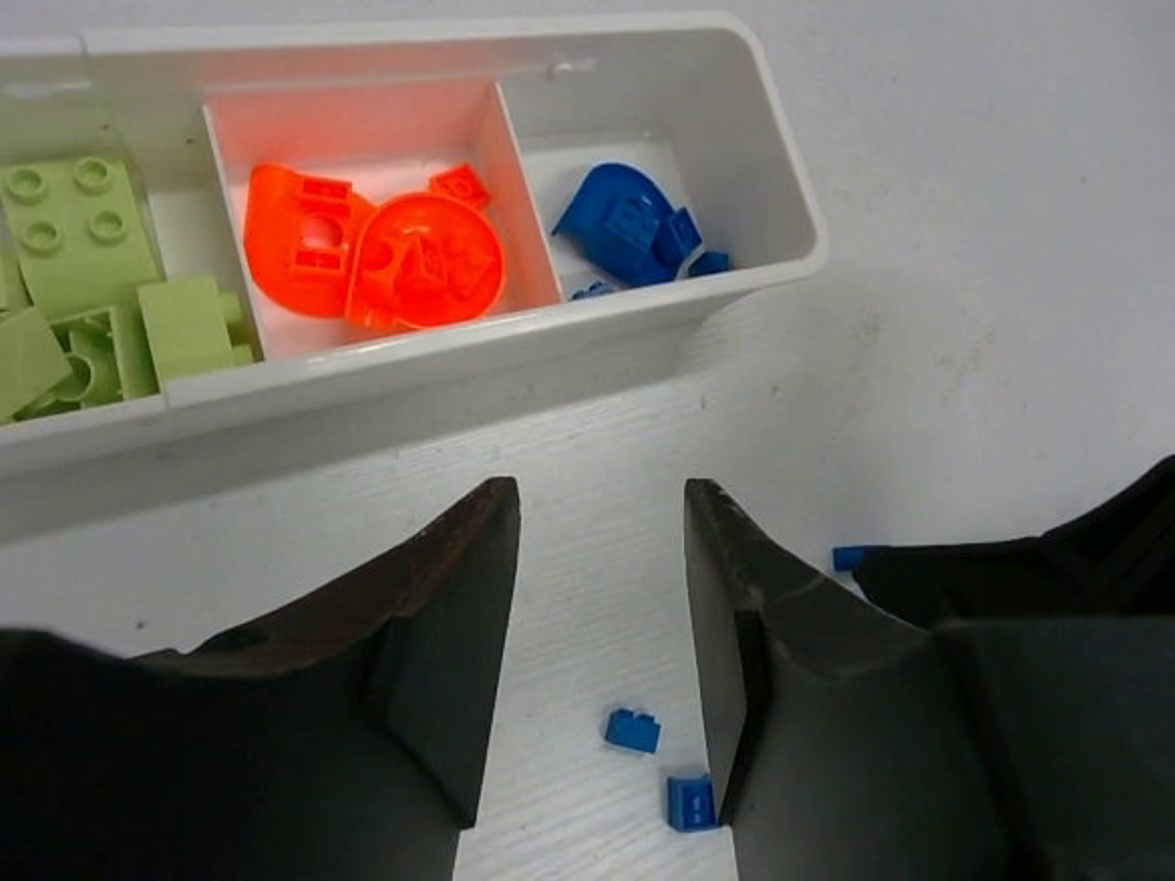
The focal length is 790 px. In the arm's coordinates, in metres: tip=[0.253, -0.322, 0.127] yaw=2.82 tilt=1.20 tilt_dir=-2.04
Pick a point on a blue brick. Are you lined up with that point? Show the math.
Blue brick: at (634, 731)
Going straight down, the gripper lands at: (494, 557)
Gap right in the picture ≈ 0.048 m
Gap up in the picture ≈ -0.056 m
Picture right, in the arm's axes = (cos(yaw), sin(yaw)) = (cos(2.82), sin(2.82)) = (-0.949, 0.316)
Picture up, in the arm's axes = (-sin(yaw), cos(yaw)) = (-0.316, -0.949)
Move = gap right · picture right + gap up · picture up = 0.048 · (-0.949, 0.316) + (-0.056) · (-0.316, -0.949) = (-0.028, 0.068) m
Target = tip + move = (0.253, -0.322) + (-0.028, 0.068) = (0.225, -0.254) m
Length of the move = √((-0.028)² + 0.068²) = 0.074 m
Lined up (within 0.02 m)? 0.074 ≥ 0.02, so no
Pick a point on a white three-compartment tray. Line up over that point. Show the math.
White three-compartment tray: at (532, 101)
Going straight down, the gripper lands at: (494, 557)
Gap right in the picture ≈ -0.001 m
Gap up in the picture ≈ 0.151 m
Picture right, in the arm's axes = (cos(yaw), sin(yaw)) = (cos(2.82), sin(2.82)) = (-0.949, 0.316)
Picture up, in the arm's axes = (-sin(yaw), cos(yaw)) = (-0.316, -0.949)
Move = gap right · picture right + gap up · picture up = -0.001 · (-0.949, 0.316) + 0.151 · (-0.316, -0.949) = (-0.047, -0.144) m
Target = tip + move = (0.253, -0.322) + (-0.047, -0.144) = (0.206, -0.466) m
Length of the move = √((-0.047)² + (-0.144)²) = 0.151 m
Lined up to begin with (within 0.02 m)? 0.151 ≥ 0.02, so no
